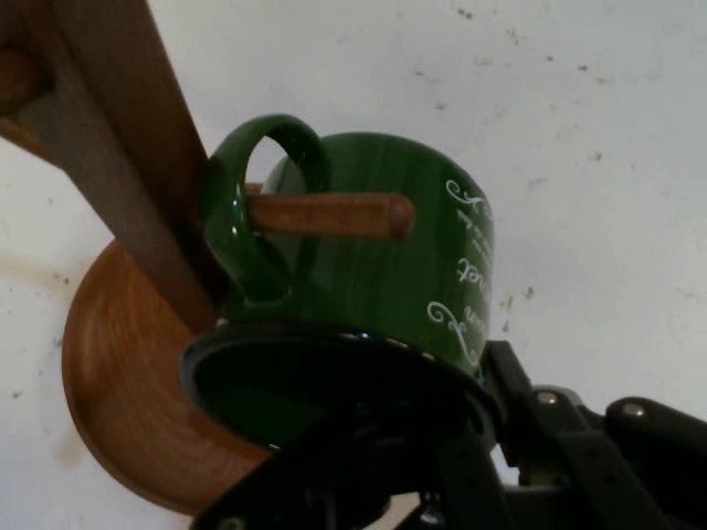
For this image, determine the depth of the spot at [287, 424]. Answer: 19.2 cm
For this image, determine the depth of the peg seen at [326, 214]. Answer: 14.0 cm
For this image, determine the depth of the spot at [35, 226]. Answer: 33.4 cm
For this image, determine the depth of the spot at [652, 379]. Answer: 29.2 cm
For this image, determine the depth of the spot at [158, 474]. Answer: 27.2 cm
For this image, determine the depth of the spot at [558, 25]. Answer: 37.4 cm
